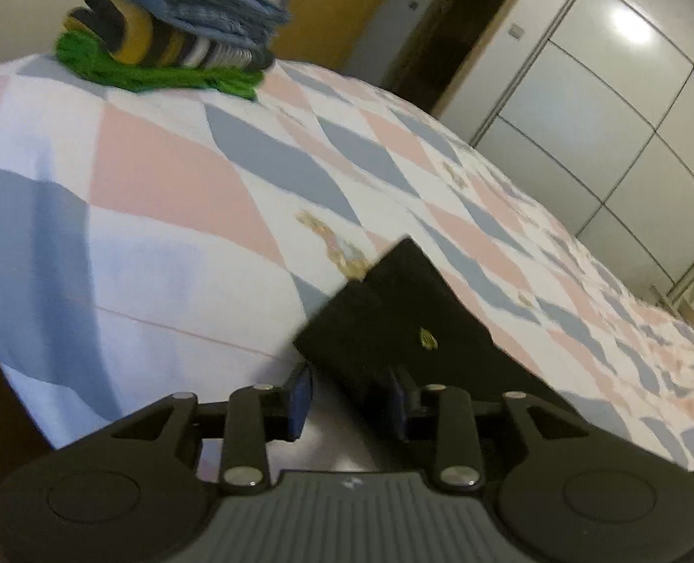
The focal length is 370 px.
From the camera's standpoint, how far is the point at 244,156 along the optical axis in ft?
1.010

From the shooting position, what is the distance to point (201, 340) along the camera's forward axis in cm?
16.0

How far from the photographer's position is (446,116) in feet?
6.695

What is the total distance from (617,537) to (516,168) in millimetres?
2307

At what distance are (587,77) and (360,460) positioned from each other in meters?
2.393

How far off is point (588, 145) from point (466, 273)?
202.7cm

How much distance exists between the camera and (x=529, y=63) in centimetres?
171.8

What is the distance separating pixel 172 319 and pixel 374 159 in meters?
0.487

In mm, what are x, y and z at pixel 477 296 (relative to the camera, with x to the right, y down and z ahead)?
(137, 15, 374)

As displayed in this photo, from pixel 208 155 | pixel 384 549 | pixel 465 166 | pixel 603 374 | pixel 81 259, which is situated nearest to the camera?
pixel 384 549

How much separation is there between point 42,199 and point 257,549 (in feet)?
0.679

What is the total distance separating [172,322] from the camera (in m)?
0.158

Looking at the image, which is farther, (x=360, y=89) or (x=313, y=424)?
(x=360, y=89)

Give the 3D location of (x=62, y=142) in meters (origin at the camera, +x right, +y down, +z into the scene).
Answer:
(-0.192, -0.093, 0.180)

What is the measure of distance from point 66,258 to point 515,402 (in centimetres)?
19.7

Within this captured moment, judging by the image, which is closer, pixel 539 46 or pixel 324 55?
pixel 539 46

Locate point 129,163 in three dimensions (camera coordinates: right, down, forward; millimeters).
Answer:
(-147, -80, 210)

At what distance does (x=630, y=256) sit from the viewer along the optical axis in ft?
6.008

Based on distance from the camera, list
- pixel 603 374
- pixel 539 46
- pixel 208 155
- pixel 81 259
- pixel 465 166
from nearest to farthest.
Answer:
pixel 81 259 → pixel 208 155 → pixel 603 374 → pixel 465 166 → pixel 539 46

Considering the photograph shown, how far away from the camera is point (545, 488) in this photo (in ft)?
0.170

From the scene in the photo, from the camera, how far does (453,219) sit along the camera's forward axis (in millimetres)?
577

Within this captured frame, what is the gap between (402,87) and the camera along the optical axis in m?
3.096

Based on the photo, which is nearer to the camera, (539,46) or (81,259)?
(81,259)
